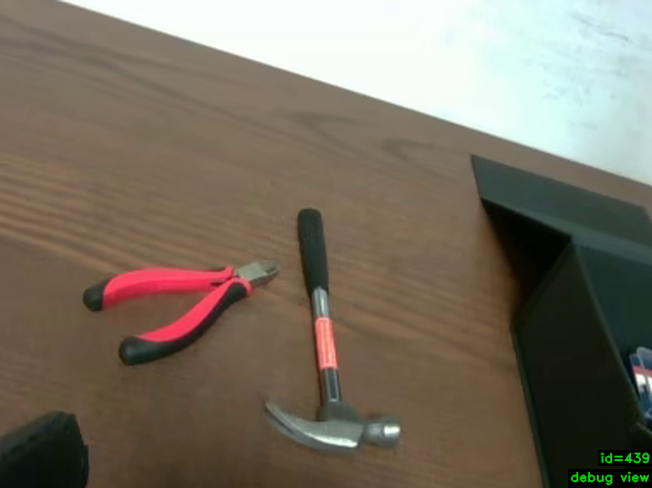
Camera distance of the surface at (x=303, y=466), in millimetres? 257
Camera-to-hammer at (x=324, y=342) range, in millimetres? 302
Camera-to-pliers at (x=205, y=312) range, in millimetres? 297
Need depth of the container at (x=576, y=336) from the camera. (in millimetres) 290
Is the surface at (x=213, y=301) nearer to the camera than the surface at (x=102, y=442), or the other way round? surface at (x=102, y=442)
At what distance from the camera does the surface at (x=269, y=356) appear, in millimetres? 301
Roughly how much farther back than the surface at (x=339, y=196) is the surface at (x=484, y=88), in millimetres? 140
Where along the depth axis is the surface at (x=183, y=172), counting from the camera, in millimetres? 409
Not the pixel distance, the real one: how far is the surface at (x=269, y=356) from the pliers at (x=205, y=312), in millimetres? 42
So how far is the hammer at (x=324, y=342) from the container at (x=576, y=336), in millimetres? 136
